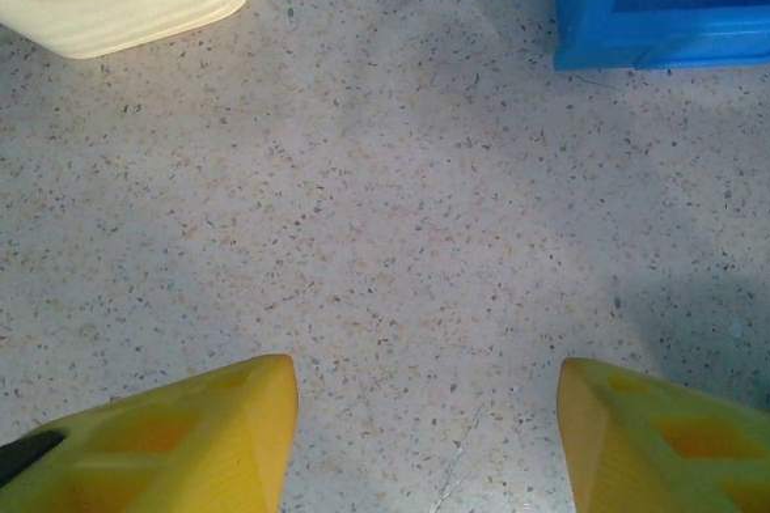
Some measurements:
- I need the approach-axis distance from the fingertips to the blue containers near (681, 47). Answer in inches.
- 6.9 in
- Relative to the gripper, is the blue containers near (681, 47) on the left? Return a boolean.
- false
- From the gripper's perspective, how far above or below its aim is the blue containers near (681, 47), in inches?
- up 1.1 in
